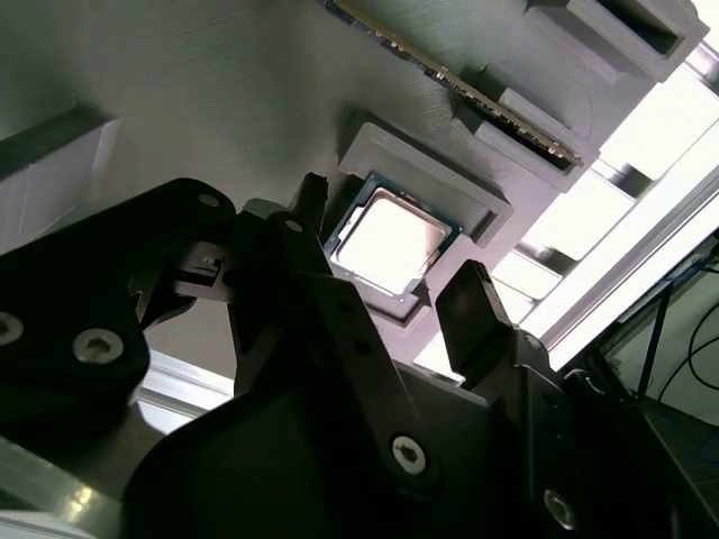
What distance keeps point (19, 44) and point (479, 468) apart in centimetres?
16.6

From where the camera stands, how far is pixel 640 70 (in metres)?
0.116

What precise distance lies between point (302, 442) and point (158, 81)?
12.1 cm

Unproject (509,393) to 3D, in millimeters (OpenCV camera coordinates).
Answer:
(33, 27, 95)

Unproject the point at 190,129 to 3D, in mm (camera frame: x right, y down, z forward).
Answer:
(-54, -45, 144)

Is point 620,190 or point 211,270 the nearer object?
point 211,270

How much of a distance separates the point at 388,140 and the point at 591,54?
0.065 m

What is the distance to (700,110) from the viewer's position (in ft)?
0.491

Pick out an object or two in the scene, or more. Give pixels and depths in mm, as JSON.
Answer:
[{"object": "cpu", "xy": [397, 240], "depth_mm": 152}]

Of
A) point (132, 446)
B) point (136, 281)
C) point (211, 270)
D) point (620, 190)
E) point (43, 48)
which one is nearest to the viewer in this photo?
point (132, 446)

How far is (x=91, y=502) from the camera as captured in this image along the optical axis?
0.053 meters

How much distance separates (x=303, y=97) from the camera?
139 millimetres

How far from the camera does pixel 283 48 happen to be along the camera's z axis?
13.1 cm

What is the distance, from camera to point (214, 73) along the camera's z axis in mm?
135

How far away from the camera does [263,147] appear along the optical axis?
0.147 m

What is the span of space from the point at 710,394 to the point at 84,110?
5.427ft

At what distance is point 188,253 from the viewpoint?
98mm

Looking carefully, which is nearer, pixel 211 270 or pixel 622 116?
pixel 211 270
